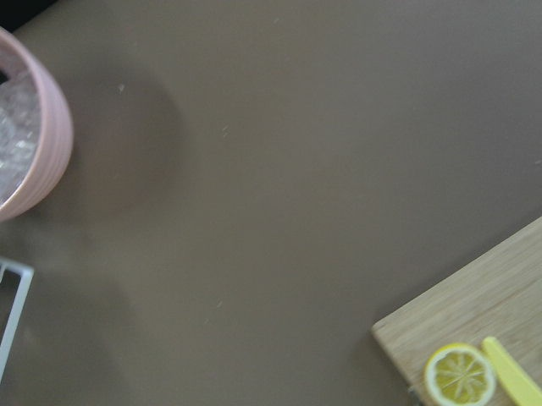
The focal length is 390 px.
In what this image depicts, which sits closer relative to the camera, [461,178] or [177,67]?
[461,178]

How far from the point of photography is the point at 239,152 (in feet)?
1.31

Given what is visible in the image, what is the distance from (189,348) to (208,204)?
0.14m

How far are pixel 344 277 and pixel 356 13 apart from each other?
26.4cm

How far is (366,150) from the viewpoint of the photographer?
1.262 feet

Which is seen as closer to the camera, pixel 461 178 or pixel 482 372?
pixel 482 372

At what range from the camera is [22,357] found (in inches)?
16.35

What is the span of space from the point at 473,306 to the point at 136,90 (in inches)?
15.50

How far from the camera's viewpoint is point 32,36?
1.441ft

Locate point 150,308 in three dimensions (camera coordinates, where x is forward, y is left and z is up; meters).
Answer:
(0.401, 0.123, -0.105)

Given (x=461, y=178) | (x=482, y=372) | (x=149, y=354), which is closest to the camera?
(x=482, y=372)

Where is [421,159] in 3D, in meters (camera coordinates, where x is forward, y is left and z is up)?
(0.378, -0.144, 0.044)

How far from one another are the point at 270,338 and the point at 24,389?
0.27 m

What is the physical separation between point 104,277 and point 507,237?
15.63 inches

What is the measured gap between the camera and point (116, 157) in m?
0.42

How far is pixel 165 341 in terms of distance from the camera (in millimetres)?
397

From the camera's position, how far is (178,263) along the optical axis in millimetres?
401

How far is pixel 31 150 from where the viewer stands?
352mm

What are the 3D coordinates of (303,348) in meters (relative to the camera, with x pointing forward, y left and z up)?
(0.379, -0.031, -0.138)

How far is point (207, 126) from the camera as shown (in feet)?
1.33

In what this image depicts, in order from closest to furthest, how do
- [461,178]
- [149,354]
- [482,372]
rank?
[482,372], [461,178], [149,354]

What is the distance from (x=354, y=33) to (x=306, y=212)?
186 millimetres

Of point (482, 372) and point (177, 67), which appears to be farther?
point (177, 67)
